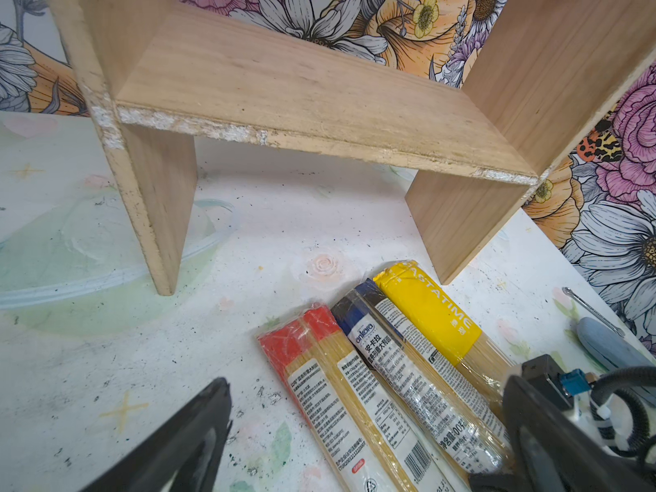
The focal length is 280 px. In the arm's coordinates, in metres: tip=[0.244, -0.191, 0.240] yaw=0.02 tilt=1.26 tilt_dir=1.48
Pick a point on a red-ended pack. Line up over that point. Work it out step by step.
Red-ended pack: at (326, 384)
Where the gripper would land: (283, 480)
Error right in the picture ≈ 0.024 m
Error up in the picture ≈ 0.069 m
Picture right, in the arm's axes = (cos(yaw), sin(yaw)) = (cos(0.02), sin(0.02)) = (1.000, 0.020)
Picture up, in the arm's axes = (-sin(yaw), cos(yaw)) = (-0.020, 1.000)
Move = error right · picture right + error up · picture up = 0.024 · (1.000, 0.020) + 0.069 · (-0.020, 1.000) = (0.023, 0.069) m
Target = tip + move = (0.244, -0.191) + (0.023, 0.069) = (0.267, -0.122) m
Length of the move = √(0.023² + 0.069²) = 0.073 m
Lined up before moving (within 0.02 m)? 0.073 ≥ 0.02, so no
